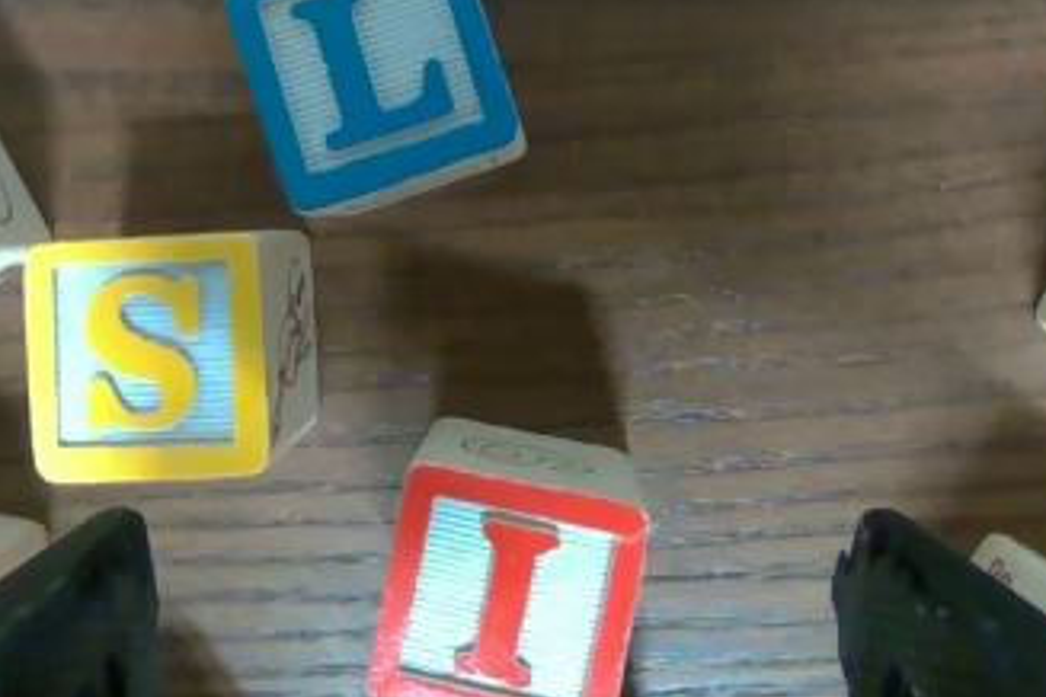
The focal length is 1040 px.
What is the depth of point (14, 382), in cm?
15.9
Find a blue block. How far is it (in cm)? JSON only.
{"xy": [375, 75], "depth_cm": 12.7}
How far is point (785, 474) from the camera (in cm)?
15.3
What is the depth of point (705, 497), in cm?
15.4
